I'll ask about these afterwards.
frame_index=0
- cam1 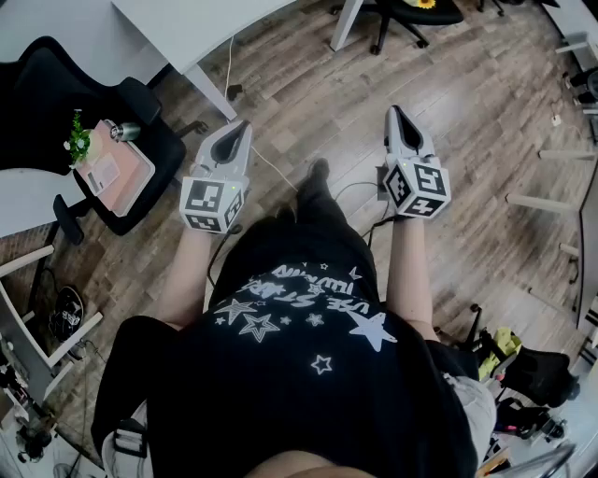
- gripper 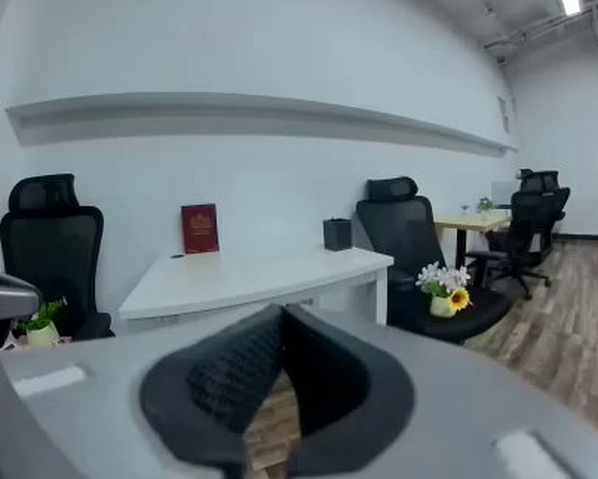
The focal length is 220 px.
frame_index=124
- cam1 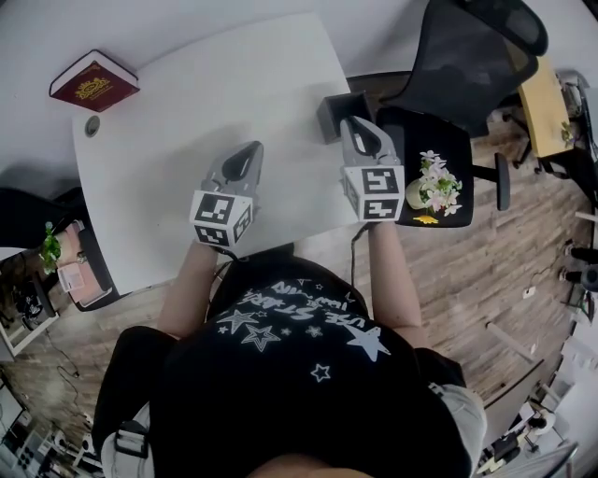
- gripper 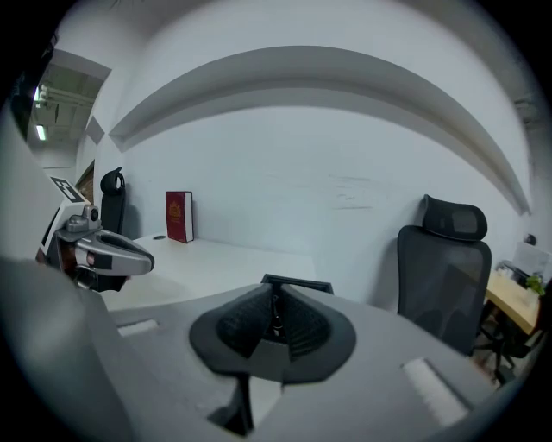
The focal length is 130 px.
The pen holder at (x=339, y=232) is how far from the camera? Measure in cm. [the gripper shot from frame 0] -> approximately 88 centimetres
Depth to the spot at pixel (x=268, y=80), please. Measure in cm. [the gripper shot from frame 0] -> approximately 90 centimetres
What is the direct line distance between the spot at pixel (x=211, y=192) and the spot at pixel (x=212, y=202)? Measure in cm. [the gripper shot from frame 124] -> approximately 4 centimetres
